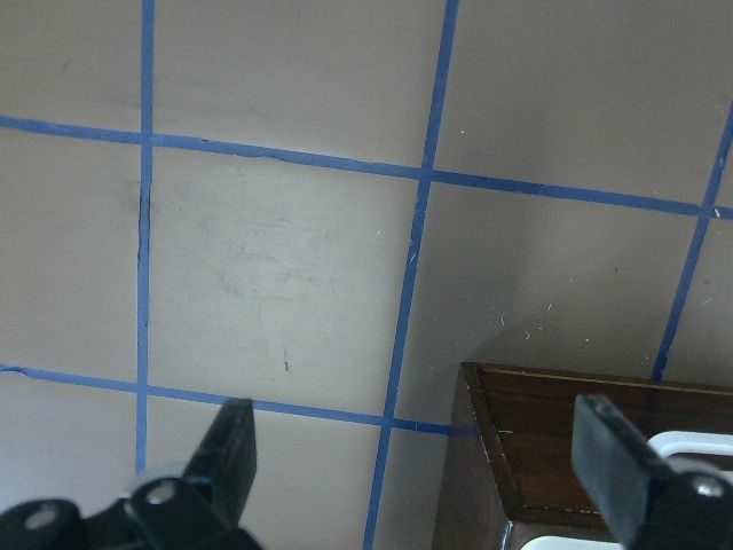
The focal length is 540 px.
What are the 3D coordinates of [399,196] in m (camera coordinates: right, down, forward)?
(0.020, -0.066, 0.460)

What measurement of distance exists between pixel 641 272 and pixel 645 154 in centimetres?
10.1

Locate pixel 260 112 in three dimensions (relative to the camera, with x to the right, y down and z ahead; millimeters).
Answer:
(-96, -134, 446)

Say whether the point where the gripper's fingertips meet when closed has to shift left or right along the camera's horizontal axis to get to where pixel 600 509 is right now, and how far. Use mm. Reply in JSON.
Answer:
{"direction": "right", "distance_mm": 42}

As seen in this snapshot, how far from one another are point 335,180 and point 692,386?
1.221 ft

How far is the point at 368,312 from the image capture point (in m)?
0.487

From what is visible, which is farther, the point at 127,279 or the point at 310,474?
the point at 310,474

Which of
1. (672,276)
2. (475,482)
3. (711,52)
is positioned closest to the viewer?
(475,482)

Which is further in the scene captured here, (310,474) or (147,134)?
(310,474)

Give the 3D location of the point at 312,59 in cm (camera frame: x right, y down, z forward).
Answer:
(-5.2, -17.4, 43.4)

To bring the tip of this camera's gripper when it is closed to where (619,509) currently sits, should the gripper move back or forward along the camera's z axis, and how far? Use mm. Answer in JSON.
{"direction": "back", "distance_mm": 45}

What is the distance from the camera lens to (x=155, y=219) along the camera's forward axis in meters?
0.473

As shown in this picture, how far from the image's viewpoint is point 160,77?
44.2 centimetres

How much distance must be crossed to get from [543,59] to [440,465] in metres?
0.379

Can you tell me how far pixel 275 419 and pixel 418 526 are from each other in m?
0.183

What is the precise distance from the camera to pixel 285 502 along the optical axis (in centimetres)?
54.2

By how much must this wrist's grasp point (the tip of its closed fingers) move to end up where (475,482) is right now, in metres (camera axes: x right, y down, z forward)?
(0.059, 0.108, 0.216)

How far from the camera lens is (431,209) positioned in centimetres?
46.1

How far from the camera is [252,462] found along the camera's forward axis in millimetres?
141

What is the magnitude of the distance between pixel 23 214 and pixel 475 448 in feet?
1.429

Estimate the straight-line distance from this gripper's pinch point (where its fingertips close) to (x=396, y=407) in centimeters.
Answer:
36.2

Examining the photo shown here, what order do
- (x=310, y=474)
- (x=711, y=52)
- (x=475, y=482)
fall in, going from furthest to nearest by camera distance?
(x=310, y=474), (x=711, y=52), (x=475, y=482)

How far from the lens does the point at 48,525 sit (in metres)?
0.089

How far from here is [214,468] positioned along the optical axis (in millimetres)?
111

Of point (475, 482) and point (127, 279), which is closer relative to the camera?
point (475, 482)

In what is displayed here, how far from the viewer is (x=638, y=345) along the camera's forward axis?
19.11 inches

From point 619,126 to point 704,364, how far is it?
23.3 centimetres
